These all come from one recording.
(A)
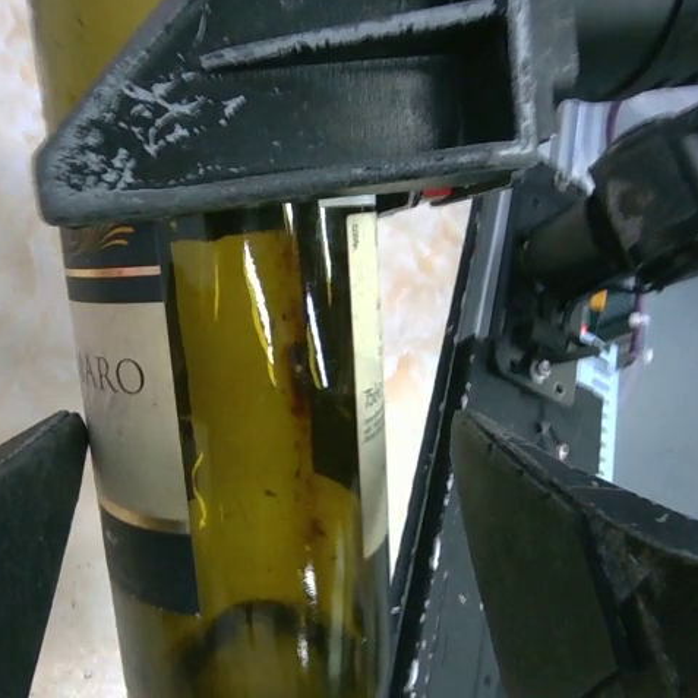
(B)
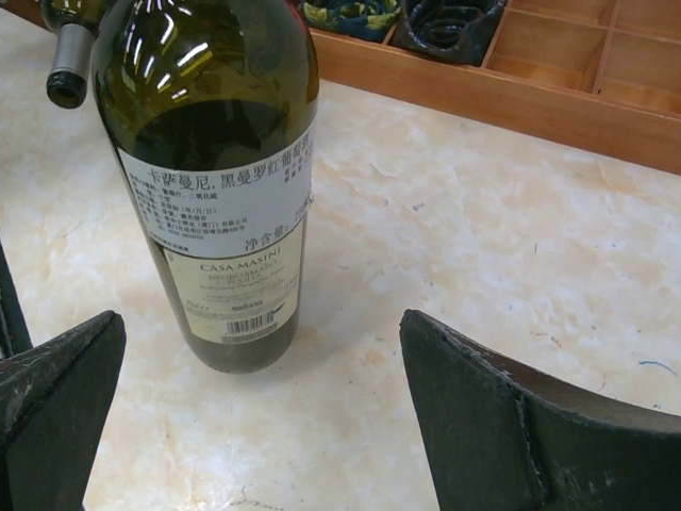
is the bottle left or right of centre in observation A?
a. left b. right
a. left
